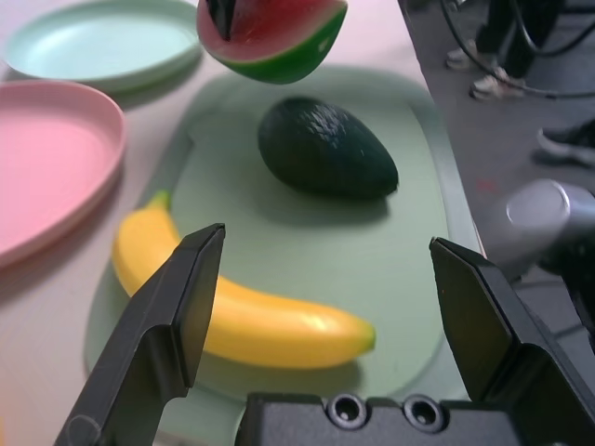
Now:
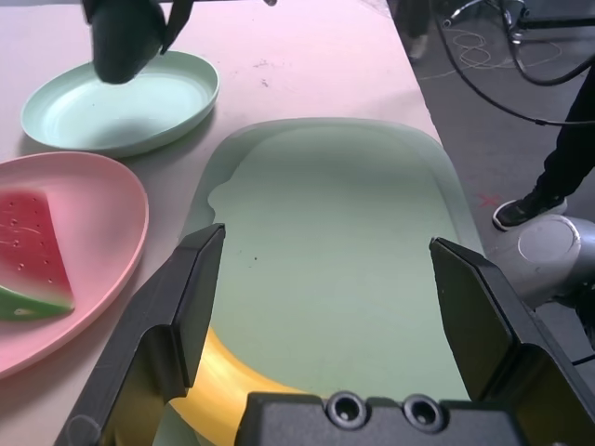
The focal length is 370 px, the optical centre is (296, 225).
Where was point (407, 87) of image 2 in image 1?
[400, 42]
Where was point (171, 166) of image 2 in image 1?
[155, 103]
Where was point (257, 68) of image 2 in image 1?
hidden
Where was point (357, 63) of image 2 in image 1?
[353, 16]
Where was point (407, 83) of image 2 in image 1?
[400, 37]
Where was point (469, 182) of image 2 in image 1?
[470, 164]
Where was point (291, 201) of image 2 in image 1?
hidden
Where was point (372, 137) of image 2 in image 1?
[360, 83]
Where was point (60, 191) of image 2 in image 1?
[41, 120]
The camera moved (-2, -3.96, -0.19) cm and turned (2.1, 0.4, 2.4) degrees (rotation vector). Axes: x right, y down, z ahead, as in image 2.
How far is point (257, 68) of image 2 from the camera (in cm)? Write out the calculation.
Match in image 1: hidden, so can't triangulate
Estimated depth ~ 46.1 cm
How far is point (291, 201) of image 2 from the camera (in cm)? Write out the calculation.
Match in image 1: hidden, so can't triangulate
Estimated depth ~ 30.8 cm
